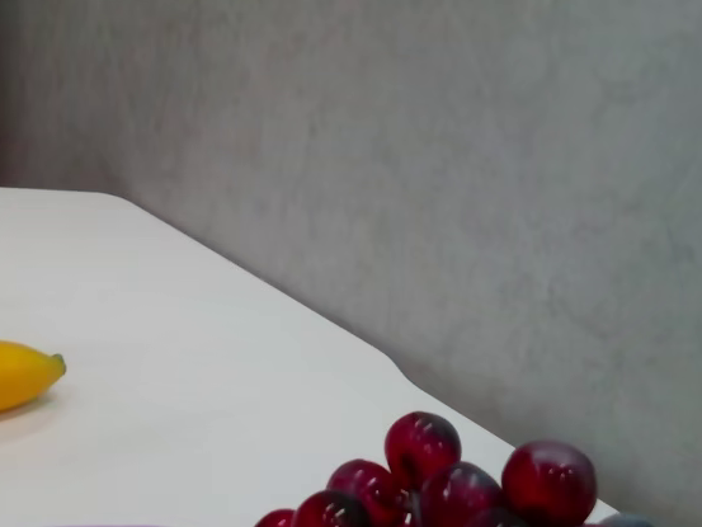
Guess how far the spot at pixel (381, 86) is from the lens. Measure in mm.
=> 642
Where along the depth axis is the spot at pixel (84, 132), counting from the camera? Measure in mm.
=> 922
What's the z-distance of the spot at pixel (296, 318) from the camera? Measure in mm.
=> 657
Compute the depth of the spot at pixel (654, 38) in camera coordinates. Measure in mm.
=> 509
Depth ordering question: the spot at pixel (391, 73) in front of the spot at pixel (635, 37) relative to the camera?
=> no
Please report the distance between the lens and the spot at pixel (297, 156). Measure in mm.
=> 705
